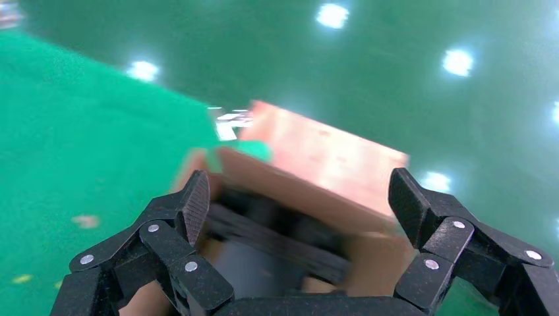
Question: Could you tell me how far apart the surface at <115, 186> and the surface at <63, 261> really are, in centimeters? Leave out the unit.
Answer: 13.7

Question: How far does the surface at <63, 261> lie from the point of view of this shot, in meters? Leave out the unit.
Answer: 0.450

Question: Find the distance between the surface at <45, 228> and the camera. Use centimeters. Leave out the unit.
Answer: 45.8

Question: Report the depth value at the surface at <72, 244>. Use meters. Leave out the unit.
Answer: 0.456

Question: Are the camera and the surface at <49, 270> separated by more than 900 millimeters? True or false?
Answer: False.

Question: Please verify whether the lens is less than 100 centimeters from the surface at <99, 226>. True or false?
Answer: True.

